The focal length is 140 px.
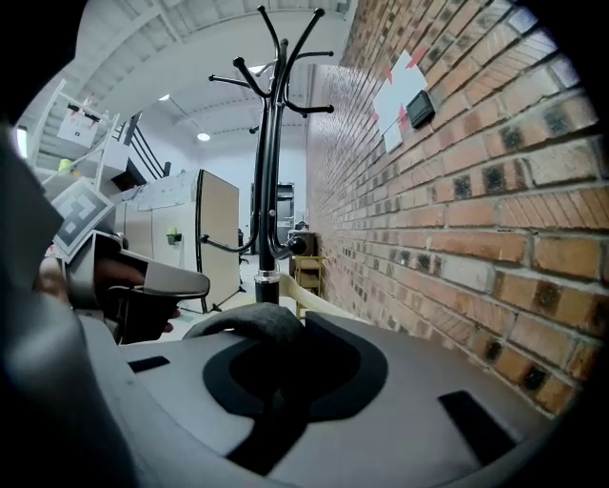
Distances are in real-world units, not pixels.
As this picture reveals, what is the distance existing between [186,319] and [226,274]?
2.558 feet

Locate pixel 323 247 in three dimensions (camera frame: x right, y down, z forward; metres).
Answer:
(0.238, 0.057, 1.754)

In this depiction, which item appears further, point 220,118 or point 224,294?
point 220,118

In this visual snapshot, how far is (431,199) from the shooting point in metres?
0.279

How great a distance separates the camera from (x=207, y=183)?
1390 millimetres

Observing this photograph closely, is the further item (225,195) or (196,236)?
(225,195)

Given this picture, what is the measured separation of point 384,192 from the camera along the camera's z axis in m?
0.489

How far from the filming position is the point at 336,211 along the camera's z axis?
1.179m

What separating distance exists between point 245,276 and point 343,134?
2824mm

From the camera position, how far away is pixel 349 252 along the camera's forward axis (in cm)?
87.5

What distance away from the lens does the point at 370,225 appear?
0.617m

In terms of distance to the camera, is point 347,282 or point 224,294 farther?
point 224,294

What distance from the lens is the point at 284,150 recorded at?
4.344 m

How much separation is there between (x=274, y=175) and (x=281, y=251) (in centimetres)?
13.9

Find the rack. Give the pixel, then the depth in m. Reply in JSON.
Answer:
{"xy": [268, 162], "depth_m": 0.243}

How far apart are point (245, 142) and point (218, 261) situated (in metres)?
4.575

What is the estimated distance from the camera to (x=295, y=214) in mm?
4571

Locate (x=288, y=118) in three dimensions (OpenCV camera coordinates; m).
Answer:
(-0.476, -3.960, 3.745)
